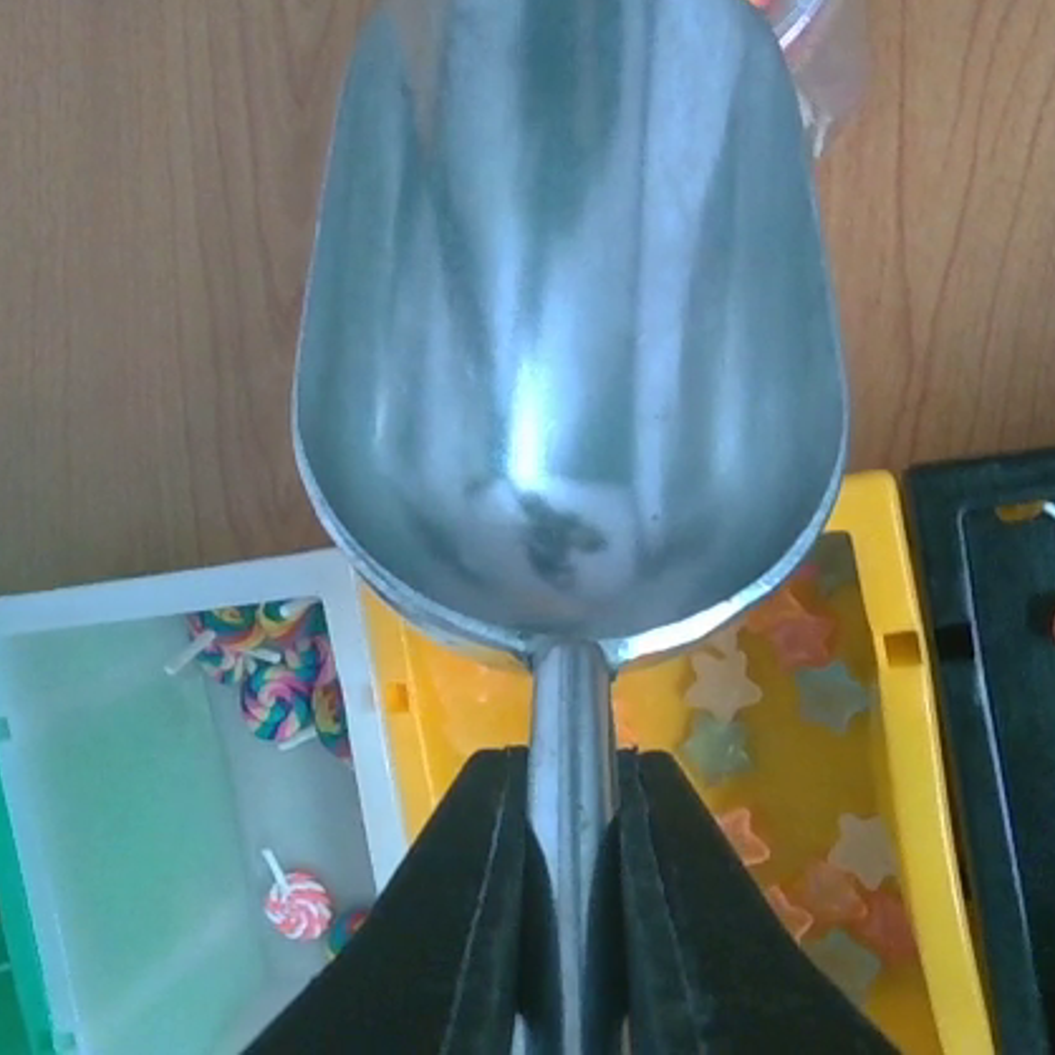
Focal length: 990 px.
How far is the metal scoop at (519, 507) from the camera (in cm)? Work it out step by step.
Actual size ≈ 5.0 cm
Edge pixels: (313, 501), (825, 517)
Size in the image = √((825 - 313)² + (517 - 501)²) = 512 px
Depth = focal length × actual size / size in the image = 990 × 5.0 / 512 = 9.7 cm
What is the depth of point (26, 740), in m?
0.264
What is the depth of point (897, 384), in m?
0.262
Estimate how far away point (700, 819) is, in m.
0.076
